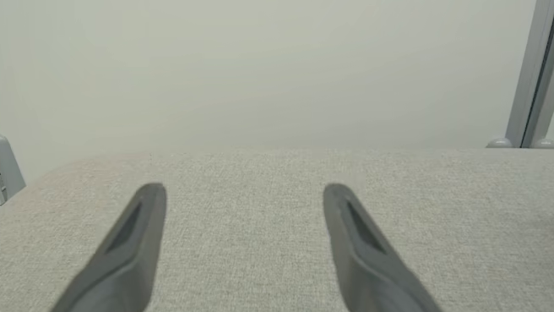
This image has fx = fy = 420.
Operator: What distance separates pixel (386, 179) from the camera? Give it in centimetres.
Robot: 37.9 centimetres
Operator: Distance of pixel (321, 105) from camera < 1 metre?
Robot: yes
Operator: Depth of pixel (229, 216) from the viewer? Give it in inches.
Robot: 13.2 inches
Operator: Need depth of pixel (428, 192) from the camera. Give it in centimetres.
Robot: 35.3 centimetres
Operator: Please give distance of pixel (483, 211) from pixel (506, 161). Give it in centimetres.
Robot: 10.7 centimetres
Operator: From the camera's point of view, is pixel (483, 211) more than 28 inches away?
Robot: no
